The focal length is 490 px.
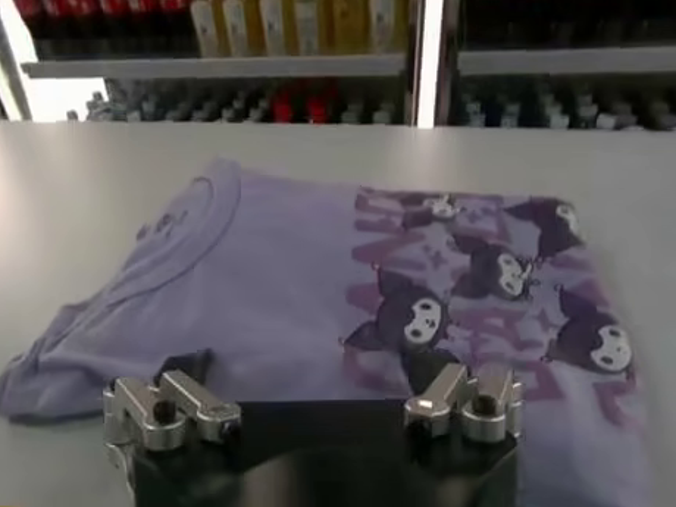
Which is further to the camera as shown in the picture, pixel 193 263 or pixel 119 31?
pixel 119 31

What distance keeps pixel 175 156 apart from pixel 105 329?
248mm

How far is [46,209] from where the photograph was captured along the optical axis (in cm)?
39.5

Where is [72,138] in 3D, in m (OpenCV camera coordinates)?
(-0.292, -0.126, 0.511)

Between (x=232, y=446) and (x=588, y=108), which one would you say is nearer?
(x=232, y=446)

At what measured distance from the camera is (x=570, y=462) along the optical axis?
196 millimetres

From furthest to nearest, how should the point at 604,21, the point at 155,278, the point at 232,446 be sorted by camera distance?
the point at 604,21 > the point at 155,278 > the point at 232,446

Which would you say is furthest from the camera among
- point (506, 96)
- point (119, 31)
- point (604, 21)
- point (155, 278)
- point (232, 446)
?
point (506, 96)

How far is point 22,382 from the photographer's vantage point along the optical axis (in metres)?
0.245

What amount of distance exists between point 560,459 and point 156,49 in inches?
43.52

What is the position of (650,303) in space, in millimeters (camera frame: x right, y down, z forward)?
(173, 28, 285)

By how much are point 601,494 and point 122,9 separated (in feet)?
3.760

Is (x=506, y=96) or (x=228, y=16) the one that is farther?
(x=506, y=96)

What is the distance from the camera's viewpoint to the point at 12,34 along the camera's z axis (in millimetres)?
1751

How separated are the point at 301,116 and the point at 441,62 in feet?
1.201

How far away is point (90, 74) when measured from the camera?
3.505 feet

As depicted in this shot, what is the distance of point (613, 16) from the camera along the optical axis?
0.874m

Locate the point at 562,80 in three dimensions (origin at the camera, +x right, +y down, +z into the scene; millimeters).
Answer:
(497, -387, 1129)

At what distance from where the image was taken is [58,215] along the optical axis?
15.18 inches

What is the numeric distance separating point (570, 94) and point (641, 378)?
1.000 m

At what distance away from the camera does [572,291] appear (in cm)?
26.0

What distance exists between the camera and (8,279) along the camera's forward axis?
0.320m

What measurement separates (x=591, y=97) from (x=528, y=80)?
14.2cm
